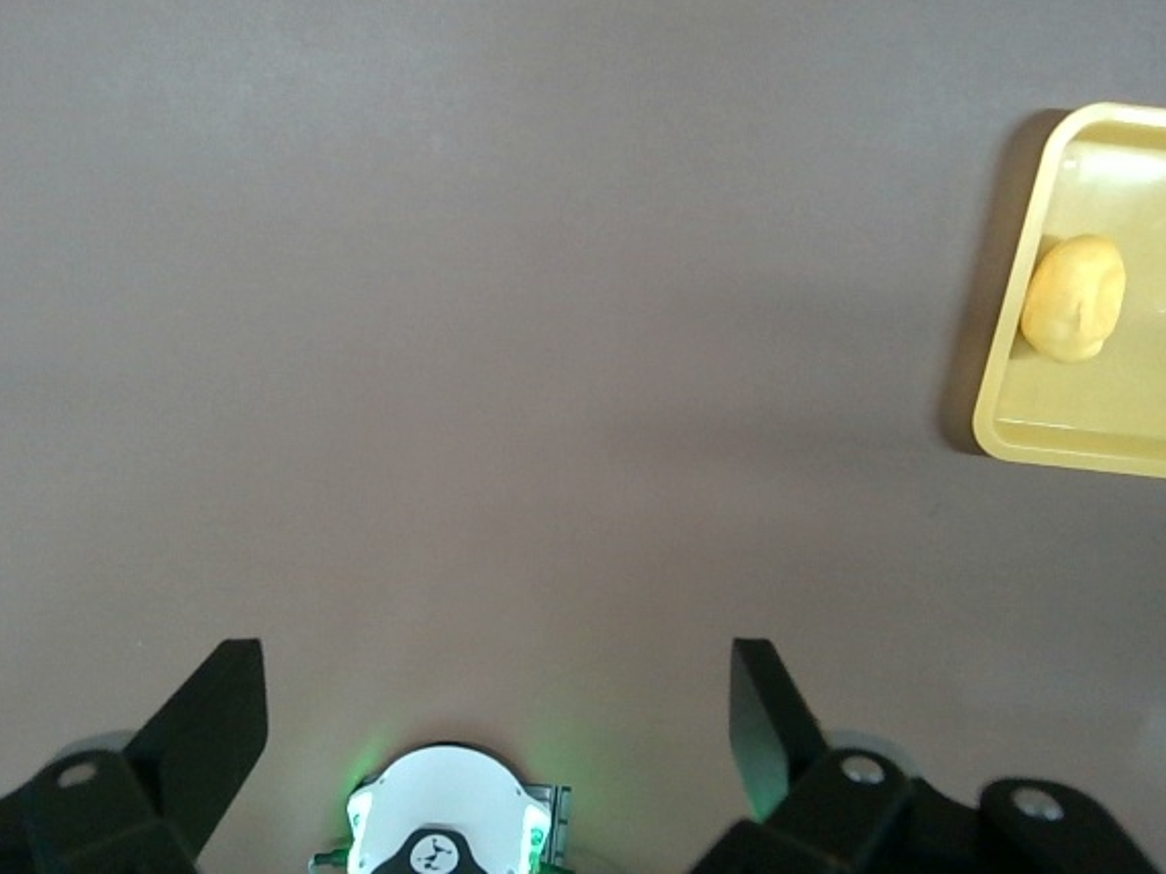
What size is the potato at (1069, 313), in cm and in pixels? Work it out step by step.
Real size ≈ 9.0 cm
Edges: (1054, 360), (1095, 238)
Size in the image = √((1095 - 1054)² + (360 - 238)²) = 129 px
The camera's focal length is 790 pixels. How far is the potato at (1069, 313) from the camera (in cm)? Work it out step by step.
Depth = focal length · real size / size in the image = 790 · 9.0 / 129 = 55.1 cm
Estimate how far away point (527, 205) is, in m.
0.588
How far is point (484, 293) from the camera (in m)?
0.604
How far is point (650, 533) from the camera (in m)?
0.648
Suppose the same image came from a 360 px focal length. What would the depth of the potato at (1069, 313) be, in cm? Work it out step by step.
Depth = focal length · real size / size in the image = 360 · 9.0 / 129 = 25.1 cm
